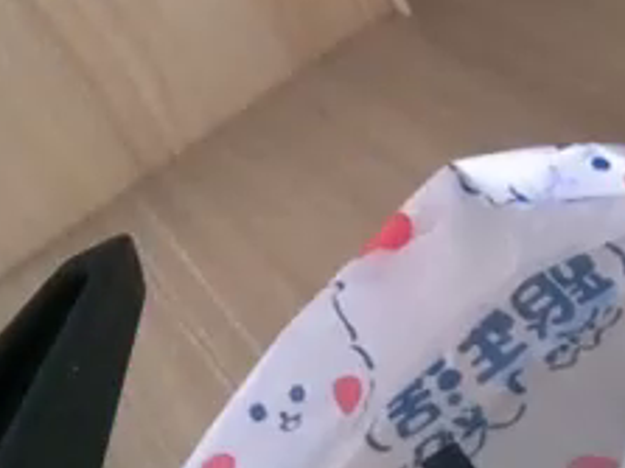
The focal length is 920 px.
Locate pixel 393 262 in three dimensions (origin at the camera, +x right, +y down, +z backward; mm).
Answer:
(27, 9, -297)

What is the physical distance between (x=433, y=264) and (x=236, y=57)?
28.2 centimetres

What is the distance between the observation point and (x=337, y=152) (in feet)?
1.67

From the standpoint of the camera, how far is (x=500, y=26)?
546mm

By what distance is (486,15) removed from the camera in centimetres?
56.0

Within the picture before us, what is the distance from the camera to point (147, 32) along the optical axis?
52.1 centimetres

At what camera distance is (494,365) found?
31.5 cm

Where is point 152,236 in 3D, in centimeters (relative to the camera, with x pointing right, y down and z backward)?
(-8.5, 0.2, -51.5)

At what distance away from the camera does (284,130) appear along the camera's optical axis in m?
0.55

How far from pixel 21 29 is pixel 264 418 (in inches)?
12.05

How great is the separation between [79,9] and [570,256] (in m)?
0.31

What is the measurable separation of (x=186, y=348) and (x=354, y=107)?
0.593 feet

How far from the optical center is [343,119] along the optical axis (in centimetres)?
53.2

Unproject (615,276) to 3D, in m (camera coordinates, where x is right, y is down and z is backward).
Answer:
(0.100, 0.014, -0.296)

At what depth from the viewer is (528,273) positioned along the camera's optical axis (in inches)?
12.10

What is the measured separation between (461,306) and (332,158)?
0.21 m

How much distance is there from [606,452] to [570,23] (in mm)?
299

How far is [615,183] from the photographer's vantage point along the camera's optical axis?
278mm
